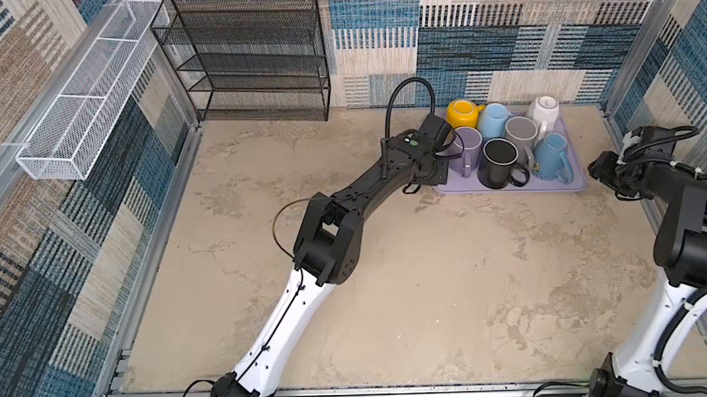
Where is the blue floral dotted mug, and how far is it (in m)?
(551, 162), 1.031 m
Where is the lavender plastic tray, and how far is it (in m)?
(454, 183), 1.079 m
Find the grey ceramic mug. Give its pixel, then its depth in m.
(523, 130), 1.039 m
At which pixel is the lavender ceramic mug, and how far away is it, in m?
(465, 164), 1.033 m
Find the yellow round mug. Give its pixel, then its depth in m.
(460, 113), 1.096 m
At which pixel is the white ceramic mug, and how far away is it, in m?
(546, 107), 1.089 m
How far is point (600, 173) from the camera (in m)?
0.951
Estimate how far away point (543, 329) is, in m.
0.857
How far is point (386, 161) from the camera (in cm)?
77.2
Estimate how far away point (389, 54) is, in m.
1.133
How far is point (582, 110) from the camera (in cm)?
125.0
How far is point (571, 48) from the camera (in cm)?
113.0
